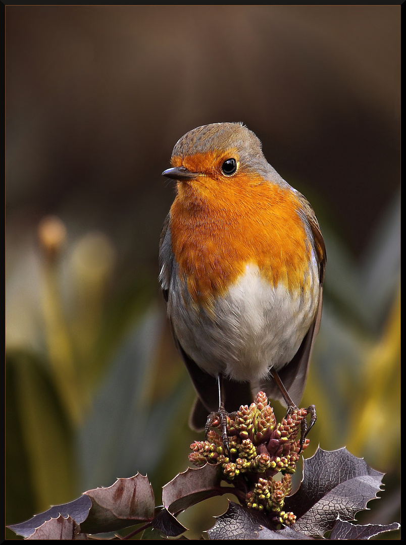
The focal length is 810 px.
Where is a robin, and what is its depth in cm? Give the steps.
Position in the image: (240, 273)
Edge pixels: (224, 122), (224, 438)
Apparent span = 438 - 122 = 316 px
Real span ≈ 10.8 cm
Depth = focal length · real span / apparent span = 810 · 10.8 / 316 = 27.7 cm
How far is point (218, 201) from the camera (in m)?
0.268
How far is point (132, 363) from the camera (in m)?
0.309
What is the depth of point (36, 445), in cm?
28.7
